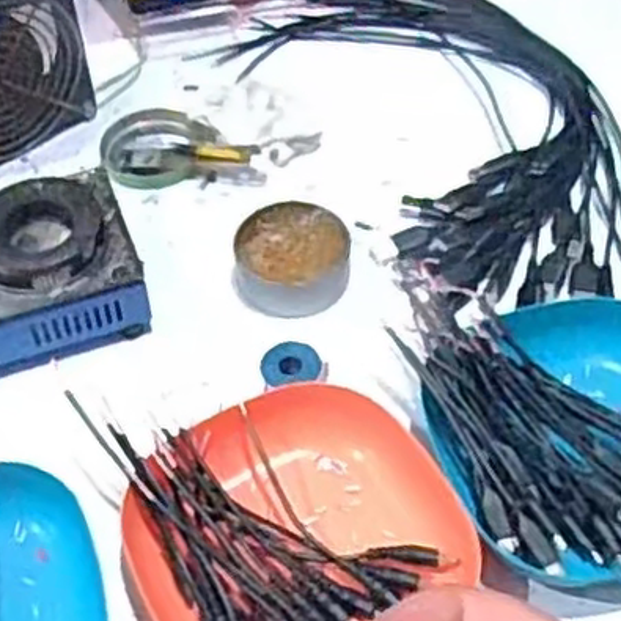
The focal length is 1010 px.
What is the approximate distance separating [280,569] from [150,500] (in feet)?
0.21

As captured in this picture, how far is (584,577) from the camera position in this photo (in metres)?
0.45

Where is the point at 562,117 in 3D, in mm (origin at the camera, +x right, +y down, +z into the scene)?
(154, -119, 634)

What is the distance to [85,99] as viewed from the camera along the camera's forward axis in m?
0.65

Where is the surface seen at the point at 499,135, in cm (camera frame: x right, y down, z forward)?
(11.4, -10.7, 62.6)

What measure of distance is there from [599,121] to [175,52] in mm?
286

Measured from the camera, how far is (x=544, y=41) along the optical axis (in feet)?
2.21

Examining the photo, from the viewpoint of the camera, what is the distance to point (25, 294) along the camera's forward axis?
51.3 centimetres

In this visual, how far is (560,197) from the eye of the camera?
58.9cm

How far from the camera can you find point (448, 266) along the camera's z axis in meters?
0.56

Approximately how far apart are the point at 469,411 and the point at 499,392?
0.02 metres

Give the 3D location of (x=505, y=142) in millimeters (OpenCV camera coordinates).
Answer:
(117, -102, 623)

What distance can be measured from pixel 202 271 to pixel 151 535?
0.583 ft

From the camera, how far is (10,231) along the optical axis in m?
0.53

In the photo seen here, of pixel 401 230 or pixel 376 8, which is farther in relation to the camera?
pixel 376 8

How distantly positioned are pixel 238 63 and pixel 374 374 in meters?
0.27

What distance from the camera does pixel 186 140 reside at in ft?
2.11

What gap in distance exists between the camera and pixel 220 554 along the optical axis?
44.8 cm

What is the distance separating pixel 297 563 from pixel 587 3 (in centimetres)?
46.5
